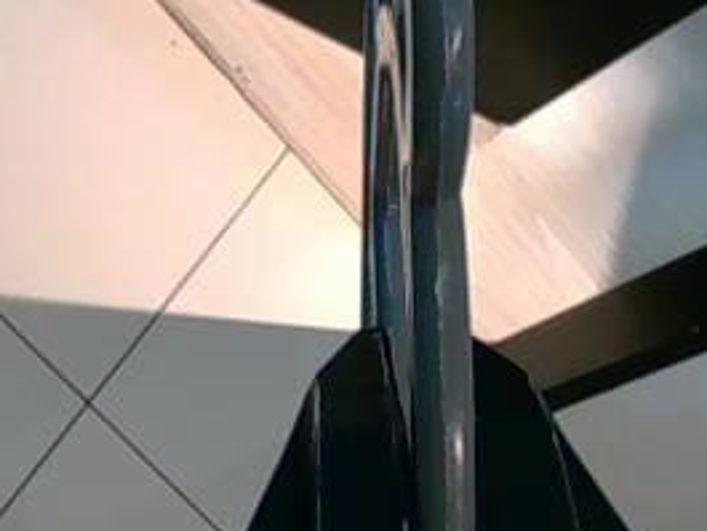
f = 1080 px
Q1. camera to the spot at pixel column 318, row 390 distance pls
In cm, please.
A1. 9 cm

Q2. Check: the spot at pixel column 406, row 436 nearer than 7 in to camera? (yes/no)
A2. Yes

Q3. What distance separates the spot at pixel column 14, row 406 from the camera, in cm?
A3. 93 cm

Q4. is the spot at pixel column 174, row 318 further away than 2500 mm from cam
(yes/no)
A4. No

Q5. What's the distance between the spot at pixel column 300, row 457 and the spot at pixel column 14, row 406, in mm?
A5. 898 mm

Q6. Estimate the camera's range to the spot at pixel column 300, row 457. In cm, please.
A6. 8 cm

